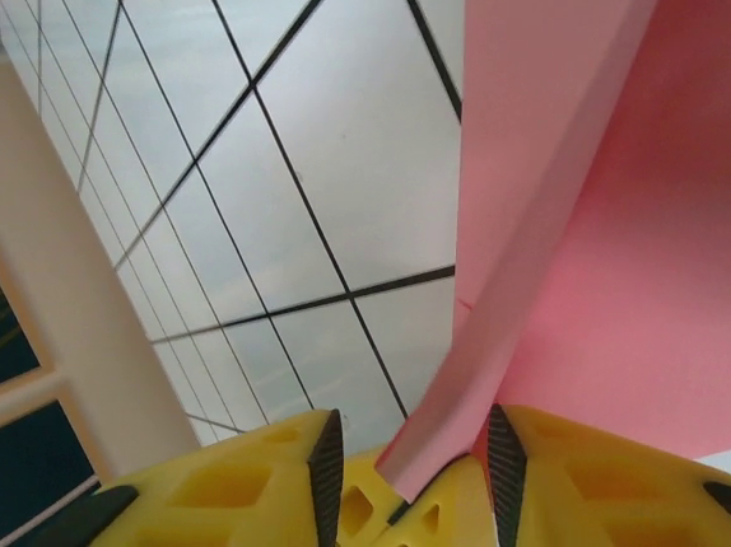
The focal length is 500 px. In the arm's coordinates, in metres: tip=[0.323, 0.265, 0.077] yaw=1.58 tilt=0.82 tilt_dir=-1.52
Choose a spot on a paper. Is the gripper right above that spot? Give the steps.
Paper: at (660, 256)
Where the gripper would land: (583, 302)
Gap right in the picture ≈ 0.015 m
Gap up in the picture ≈ 0.019 m
Picture right, in the arm's axes = (cos(yaw), sin(yaw)) = (cos(1.58), sin(1.58)) = (-0.009, 1.000)
Picture up, in the arm's axes = (-sin(yaw), cos(yaw)) = (-1.000, -0.009)
Move = gap right × picture right + gap up × picture up = 0.015 × (-0.009, 1.000) + 0.019 × (-1.000, -0.009) = (-0.019, 0.015) m
Goal = tip + move = (0.323, 0.265) + (-0.019, 0.015) = (0.304, 0.280) m
Length of the move = √((-0.019)² + 0.015²) = 0.024 m
Lined up (within 0.02 m)? 0.024 ≥ 0.02, so no
